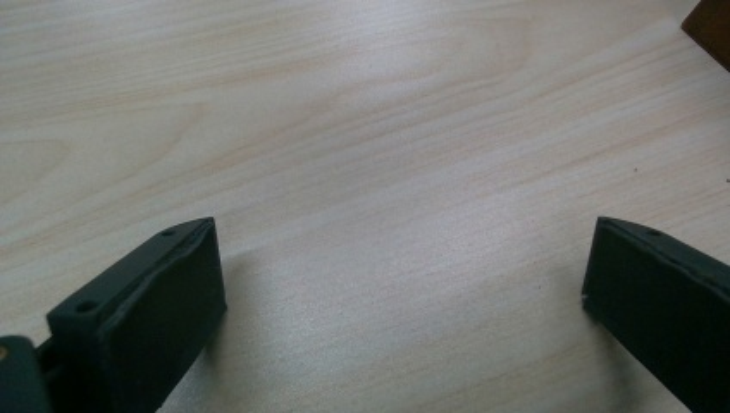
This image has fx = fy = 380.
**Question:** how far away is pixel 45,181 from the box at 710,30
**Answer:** 24.7 cm

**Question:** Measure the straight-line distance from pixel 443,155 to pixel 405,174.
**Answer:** 1.5 cm

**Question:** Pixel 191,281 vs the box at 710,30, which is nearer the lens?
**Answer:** pixel 191,281

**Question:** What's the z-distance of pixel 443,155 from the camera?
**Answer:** 12.9 cm

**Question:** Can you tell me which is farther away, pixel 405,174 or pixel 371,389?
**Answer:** pixel 405,174

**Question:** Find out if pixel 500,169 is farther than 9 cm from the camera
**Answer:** yes

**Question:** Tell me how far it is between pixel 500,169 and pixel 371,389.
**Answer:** 8.0 cm

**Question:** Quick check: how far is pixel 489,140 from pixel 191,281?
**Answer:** 10.4 cm

